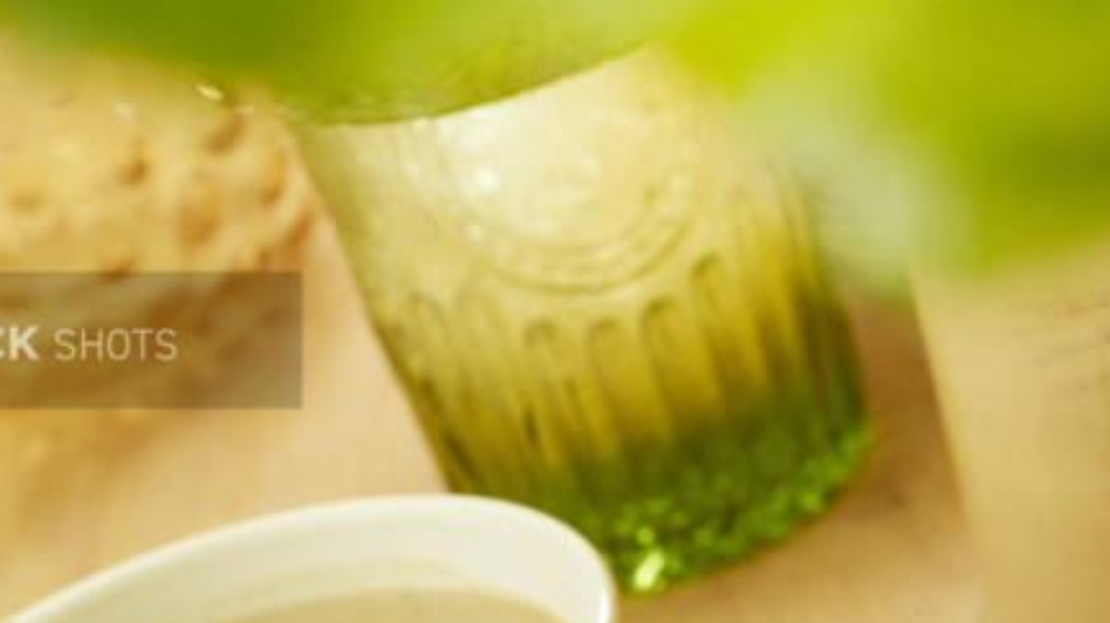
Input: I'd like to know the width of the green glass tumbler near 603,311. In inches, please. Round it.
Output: 3 in
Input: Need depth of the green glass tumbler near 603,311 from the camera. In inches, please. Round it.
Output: 28 in
